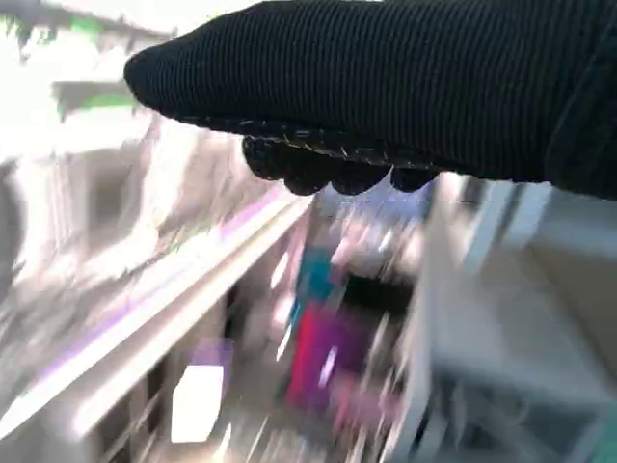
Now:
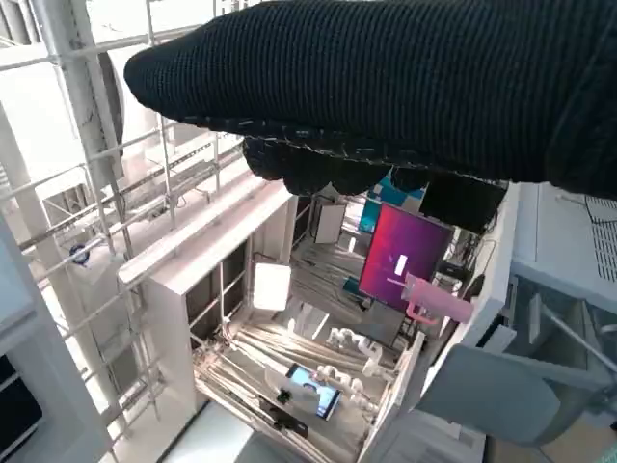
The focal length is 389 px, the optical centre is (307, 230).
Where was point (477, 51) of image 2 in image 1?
on the gripper
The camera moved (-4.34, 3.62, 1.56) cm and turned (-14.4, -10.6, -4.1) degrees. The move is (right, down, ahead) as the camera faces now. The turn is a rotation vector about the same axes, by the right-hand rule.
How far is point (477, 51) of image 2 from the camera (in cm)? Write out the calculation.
In image 1: it moves with the camera, so can't triangulate
Estimated depth ≈ 5.4 cm
